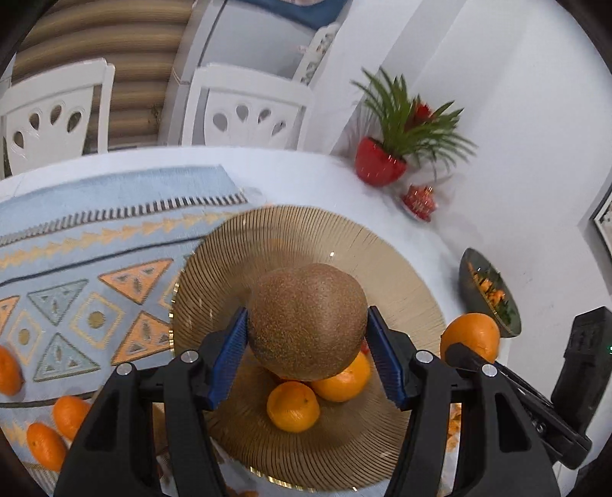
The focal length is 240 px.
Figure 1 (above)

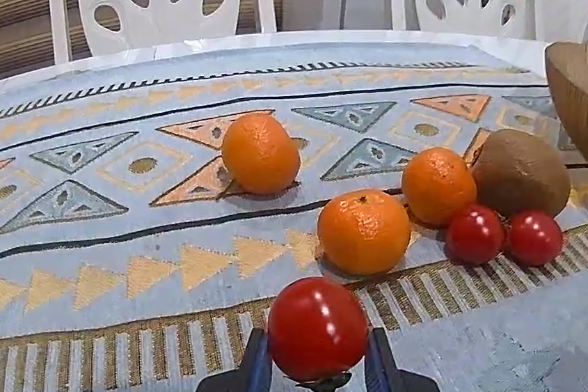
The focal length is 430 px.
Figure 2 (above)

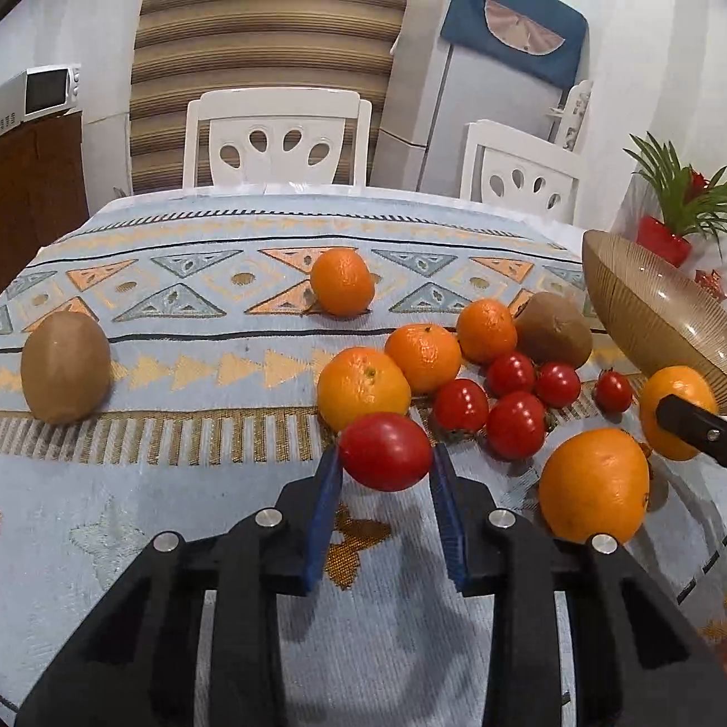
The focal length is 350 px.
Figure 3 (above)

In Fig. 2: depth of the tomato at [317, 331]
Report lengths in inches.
4.2
